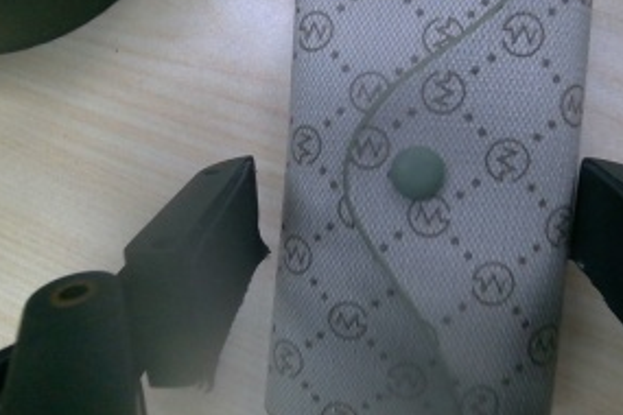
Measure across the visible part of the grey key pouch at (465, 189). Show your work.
Actual span: about 5.9 cm
Edges: (287, 176), (568, 197)
Apparent span = sqrt((568 - 287)^2 + (197 - 176)^2) = 282 px
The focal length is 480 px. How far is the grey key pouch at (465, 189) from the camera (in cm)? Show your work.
Distance = focal length * actual span / apparent span = 480 * 5.9 / 282 = 10.0 cm
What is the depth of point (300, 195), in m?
0.104
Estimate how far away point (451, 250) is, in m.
0.093
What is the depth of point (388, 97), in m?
0.093
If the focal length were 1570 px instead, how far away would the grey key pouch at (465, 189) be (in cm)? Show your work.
Distance = focal length * actual span / apparent span = 1570 * 5.9 / 282 = 32.8 cm
